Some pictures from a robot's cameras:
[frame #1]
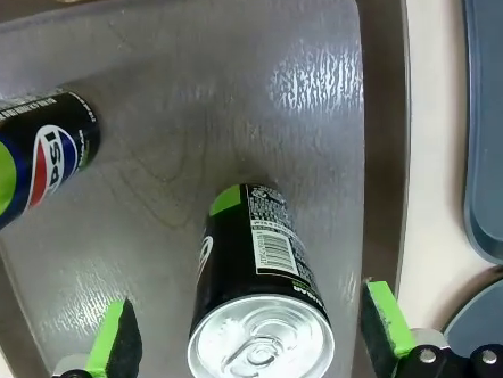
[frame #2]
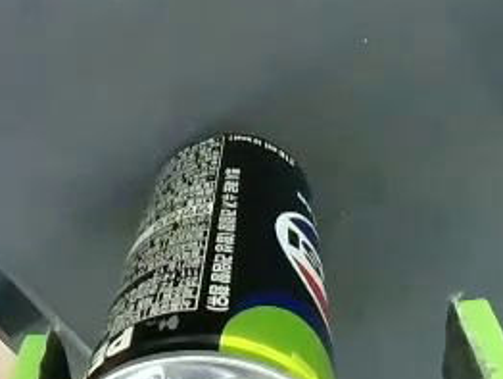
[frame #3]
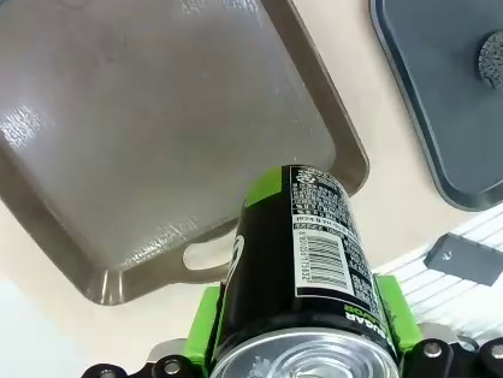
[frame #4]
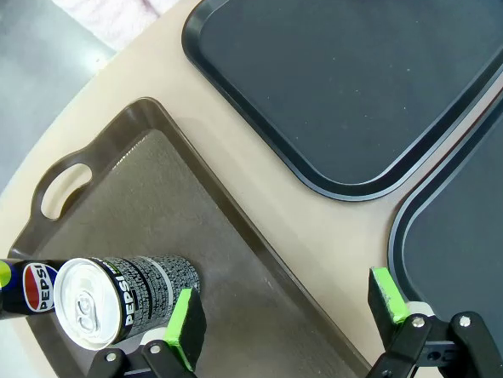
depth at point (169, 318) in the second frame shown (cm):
12
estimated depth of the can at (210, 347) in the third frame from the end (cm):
12
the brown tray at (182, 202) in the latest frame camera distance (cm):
26
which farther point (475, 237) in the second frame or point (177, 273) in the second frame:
point (475, 237) in the second frame
